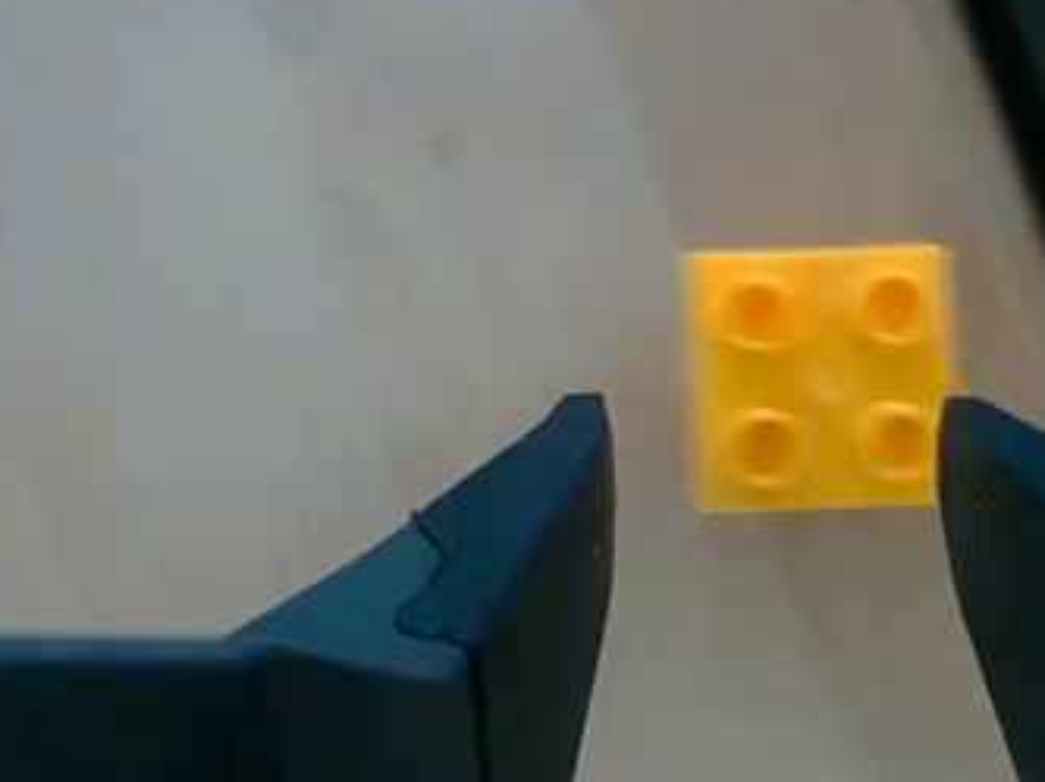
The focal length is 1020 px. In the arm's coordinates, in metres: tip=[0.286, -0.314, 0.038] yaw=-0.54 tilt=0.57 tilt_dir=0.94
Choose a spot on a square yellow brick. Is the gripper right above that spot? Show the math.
Square yellow brick: pixel (823, 378)
Where the gripper would land: (749, 463)
Offset right in the picture ≈ 0.010 m
Offset up in the picture ≈ 0.011 m
Picture right, in the arm's axes = (cos(yaw), sin(yaw)) = (cos(-0.54), sin(-0.54)) = (0.858, -0.514)
Picture up, in the arm's axes = (-sin(yaw), cos(yaw)) = (0.514, 0.858)
Move = offset right * picture right + offset up * picture up = 0.010 * (0.858, -0.514) + 0.011 * (0.514, 0.858) = (0.014, 0.004) m
Goal = tip + move = (0.286, -0.314) + (0.014, 0.004) = (0.300, -0.310) m
Length of the move = sqrt(0.014^2 + 0.004^2) = 0.015 m
Lined up (within 0.02 m)? 0.015 < 0.02, so yes
